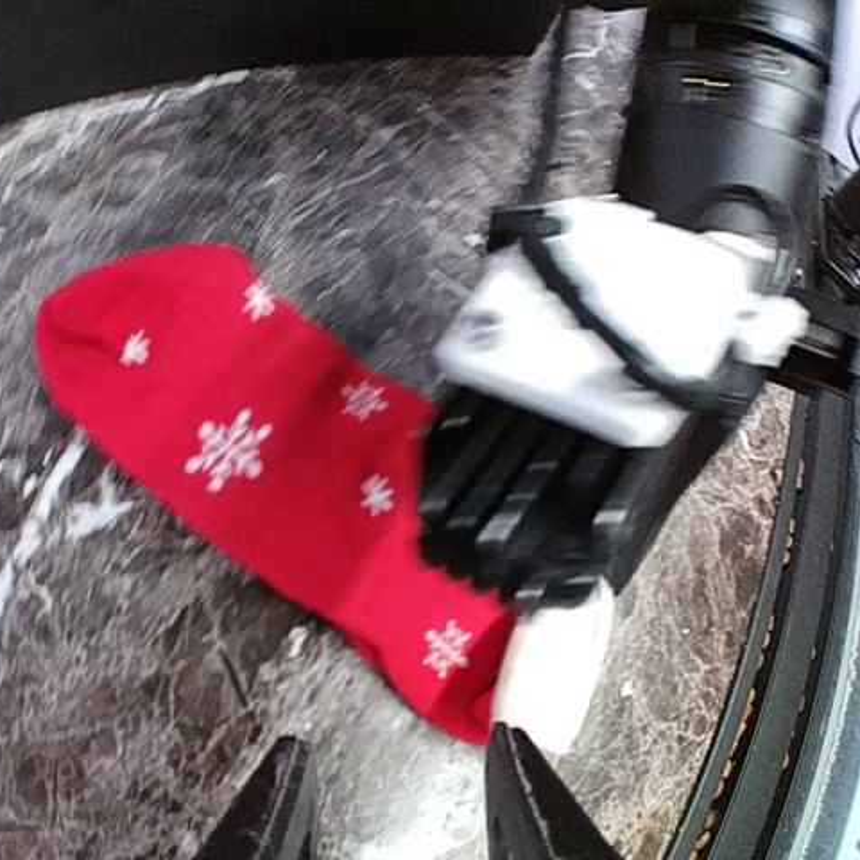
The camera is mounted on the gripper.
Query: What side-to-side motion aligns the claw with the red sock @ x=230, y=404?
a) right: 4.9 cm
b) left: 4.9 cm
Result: b
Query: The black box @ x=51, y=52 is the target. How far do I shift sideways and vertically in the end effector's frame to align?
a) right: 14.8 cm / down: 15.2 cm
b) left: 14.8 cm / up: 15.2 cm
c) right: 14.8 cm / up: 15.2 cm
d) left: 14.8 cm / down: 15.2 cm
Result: b
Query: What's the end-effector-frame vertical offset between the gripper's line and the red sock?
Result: up: 2.0 cm
